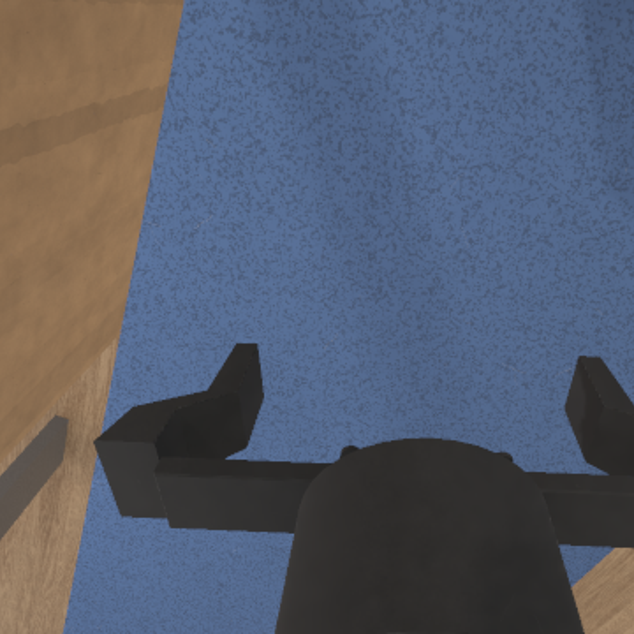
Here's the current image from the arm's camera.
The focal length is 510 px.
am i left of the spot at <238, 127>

no

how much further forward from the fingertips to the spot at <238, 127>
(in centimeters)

21.6 centimeters

